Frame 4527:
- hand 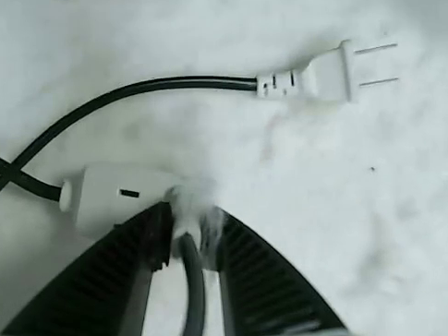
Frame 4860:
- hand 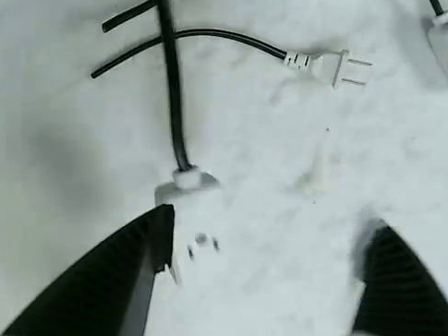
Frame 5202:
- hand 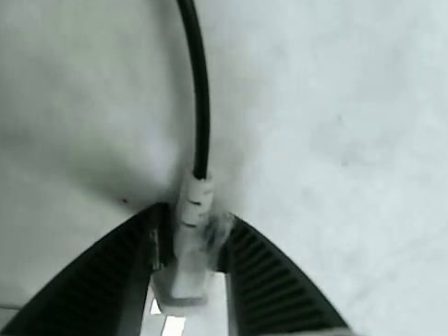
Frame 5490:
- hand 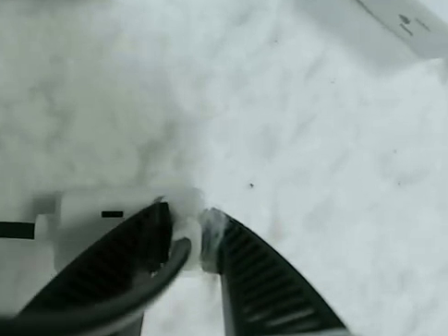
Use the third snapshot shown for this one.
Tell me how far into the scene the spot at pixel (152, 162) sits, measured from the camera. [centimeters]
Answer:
11 cm
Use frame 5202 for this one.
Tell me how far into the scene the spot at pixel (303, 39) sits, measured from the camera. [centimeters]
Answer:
9 cm
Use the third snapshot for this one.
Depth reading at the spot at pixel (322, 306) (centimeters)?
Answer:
9 cm
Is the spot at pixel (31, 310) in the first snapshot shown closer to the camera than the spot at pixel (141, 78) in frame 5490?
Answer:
yes
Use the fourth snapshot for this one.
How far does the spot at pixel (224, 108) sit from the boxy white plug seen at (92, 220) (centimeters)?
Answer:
7 cm
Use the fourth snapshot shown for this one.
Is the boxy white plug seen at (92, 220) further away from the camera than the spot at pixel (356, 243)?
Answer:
no
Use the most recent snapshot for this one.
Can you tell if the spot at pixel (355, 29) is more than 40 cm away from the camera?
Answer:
no
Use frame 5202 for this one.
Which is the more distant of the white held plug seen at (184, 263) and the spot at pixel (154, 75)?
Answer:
the white held plug seen at (184, 263)
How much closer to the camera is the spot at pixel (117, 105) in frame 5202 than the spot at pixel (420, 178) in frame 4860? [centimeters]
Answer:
20 cm
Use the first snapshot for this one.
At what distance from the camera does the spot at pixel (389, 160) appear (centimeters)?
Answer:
16 cm
